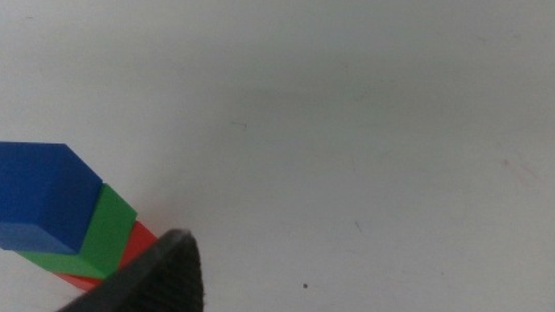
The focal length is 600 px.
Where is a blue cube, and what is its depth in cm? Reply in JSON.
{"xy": [25, 208], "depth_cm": 32.9}
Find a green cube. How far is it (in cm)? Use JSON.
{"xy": [92, 263], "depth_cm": 37.6}
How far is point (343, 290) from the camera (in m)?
0.44
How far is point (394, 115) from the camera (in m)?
0.53
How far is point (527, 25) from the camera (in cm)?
57.5
